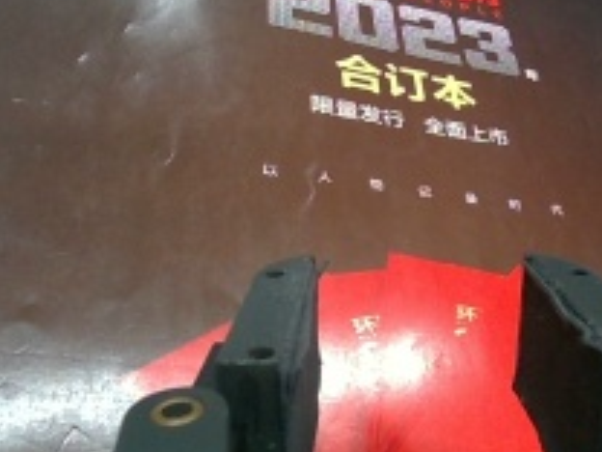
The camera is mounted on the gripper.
dark magazine pixel	(192, 175)
which nearer the spot at (444, 407) or the spot at (415, 189)	spot at (444, 407)
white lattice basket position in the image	not in the image
